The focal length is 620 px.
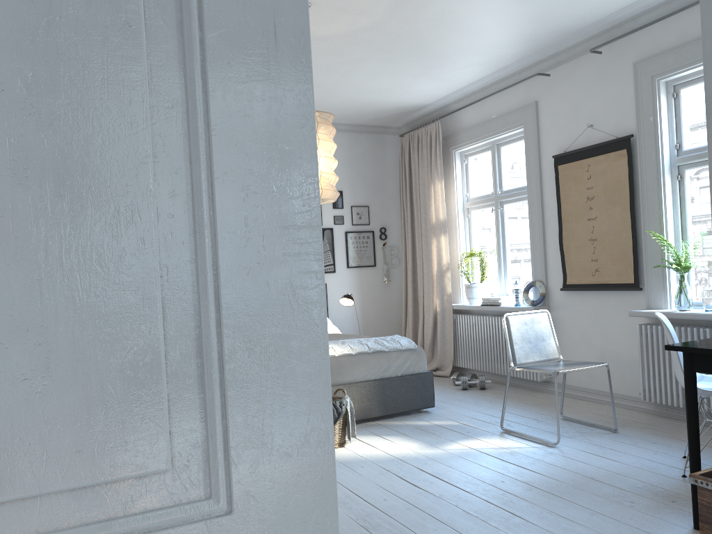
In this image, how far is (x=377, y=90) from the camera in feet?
18.8

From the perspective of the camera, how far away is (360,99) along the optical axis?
19.6 feet

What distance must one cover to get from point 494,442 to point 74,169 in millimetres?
3725

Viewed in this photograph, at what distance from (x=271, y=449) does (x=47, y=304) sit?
272 mm

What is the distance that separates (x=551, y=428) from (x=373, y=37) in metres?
3.02

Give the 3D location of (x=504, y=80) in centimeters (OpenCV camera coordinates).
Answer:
(134, -179, 558)

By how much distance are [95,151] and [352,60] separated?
4.58 m

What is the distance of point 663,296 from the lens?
433 centimetres

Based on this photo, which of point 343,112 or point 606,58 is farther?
point 343,112

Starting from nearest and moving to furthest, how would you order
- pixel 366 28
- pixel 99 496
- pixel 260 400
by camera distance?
1. pixel 99 496
2. pixel 260 400
3. pixel 366 28

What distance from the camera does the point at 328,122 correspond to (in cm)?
376

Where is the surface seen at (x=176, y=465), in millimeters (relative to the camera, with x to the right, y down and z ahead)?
(-185, 193, 634)

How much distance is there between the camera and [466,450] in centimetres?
381

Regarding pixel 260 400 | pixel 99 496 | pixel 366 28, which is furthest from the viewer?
pixel 366 28

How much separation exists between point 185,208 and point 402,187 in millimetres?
6454

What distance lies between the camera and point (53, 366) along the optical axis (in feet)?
1.90

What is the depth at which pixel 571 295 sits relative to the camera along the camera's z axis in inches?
202

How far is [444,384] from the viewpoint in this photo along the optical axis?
6.01 metres

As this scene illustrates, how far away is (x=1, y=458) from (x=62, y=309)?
143mm

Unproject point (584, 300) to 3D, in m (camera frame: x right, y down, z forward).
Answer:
(1.85, 0.18, 5.00)

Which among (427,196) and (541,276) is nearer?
(541,276)

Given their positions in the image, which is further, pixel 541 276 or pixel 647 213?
pixel 541 276

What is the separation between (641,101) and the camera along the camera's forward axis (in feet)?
14.4
